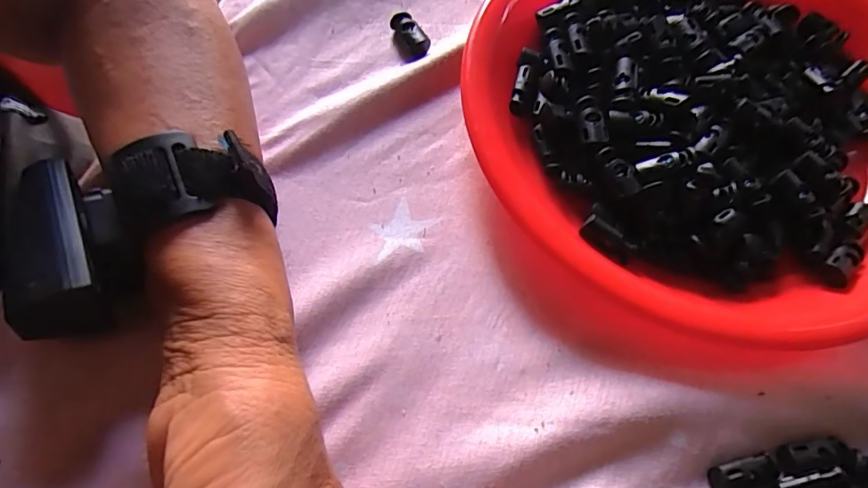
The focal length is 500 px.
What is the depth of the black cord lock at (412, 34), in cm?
28.4
